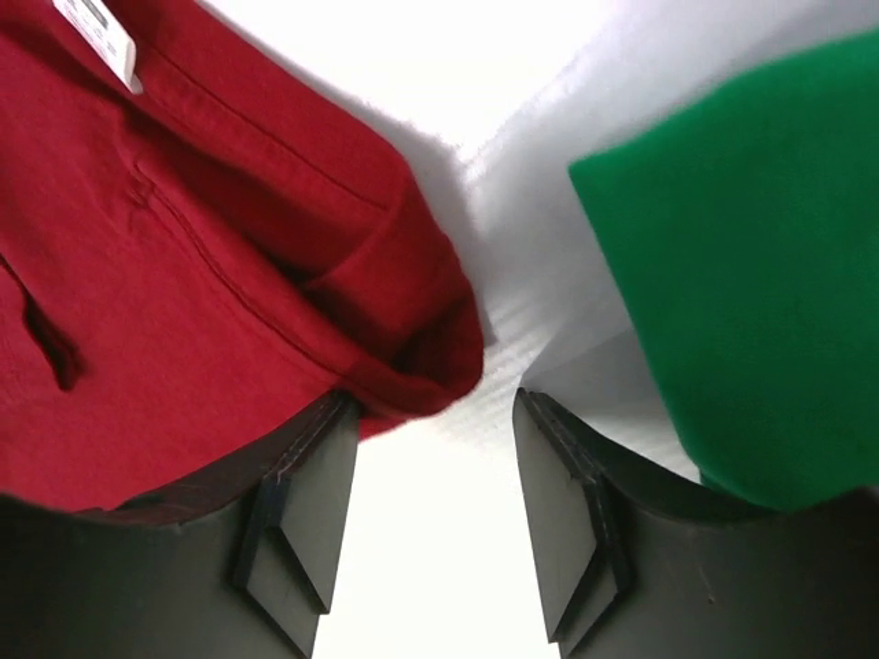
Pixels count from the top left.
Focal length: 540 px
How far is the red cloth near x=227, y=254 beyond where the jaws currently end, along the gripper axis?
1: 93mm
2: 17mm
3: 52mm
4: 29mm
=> 2
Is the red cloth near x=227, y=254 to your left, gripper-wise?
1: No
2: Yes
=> 2
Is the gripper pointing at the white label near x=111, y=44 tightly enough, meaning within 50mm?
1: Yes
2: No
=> 2
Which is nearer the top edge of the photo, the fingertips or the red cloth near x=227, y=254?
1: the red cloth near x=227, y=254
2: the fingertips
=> 1
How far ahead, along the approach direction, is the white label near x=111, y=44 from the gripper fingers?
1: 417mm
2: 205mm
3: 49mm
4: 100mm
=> 3
